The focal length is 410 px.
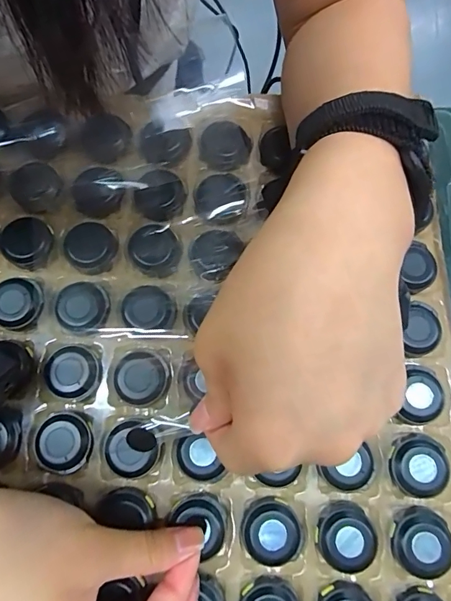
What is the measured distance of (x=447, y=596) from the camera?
20.0cm

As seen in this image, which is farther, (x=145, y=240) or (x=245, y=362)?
(x=145, y=240)

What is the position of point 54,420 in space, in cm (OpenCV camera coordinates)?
(-8.9, 6.3, 21.7)

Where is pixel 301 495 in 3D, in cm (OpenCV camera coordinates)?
(3.9, 9.9, 21.1)

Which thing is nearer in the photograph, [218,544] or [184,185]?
[218,544]

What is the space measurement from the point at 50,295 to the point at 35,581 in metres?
0.137

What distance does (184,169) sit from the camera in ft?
0.823

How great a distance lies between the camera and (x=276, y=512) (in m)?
0.208

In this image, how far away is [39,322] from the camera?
9.04 inches

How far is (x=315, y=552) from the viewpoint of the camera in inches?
8.08

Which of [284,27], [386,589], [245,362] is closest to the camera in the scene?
[245,362]

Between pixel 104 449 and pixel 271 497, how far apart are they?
89 millimetres

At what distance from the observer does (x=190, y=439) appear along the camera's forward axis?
214 mm

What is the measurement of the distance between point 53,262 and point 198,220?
0.286 feet

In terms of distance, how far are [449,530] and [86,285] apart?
0.229 meters

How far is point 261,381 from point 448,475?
15.0cm

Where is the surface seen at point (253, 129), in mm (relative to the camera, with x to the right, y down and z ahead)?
(18, -107, 258)

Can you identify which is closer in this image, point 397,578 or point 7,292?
point 397,578

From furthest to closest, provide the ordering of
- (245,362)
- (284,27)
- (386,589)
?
(284,27) → (386,589) → (245,362)

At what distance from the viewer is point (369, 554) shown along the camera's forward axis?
20.3 centimetres

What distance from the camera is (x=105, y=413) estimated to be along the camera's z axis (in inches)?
8.55

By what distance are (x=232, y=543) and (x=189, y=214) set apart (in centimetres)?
17.7

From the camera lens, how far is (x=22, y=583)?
14.9 cm
